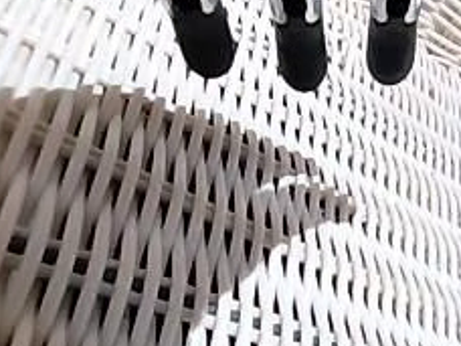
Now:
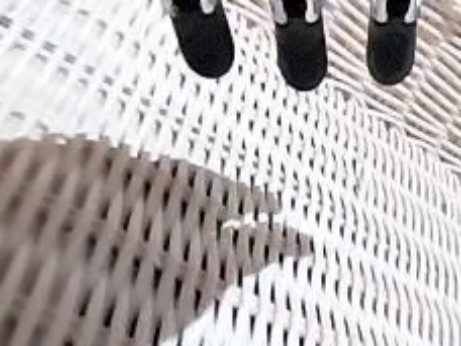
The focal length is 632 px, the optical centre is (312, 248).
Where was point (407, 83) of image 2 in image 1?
out of view
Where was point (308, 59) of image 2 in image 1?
on the gripper
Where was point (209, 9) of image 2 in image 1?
on the gripper
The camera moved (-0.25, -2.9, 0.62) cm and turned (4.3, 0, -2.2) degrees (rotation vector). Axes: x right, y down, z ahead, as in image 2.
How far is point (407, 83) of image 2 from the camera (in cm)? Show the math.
Same point in image 1: out of view, so can't triangulate
Estimated depth ≈ 27.5 cm
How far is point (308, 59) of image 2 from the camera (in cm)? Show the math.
Same point in image 1: it moves with the camera, so can't triangulate
Estimated depth ≈ 14.8 cm
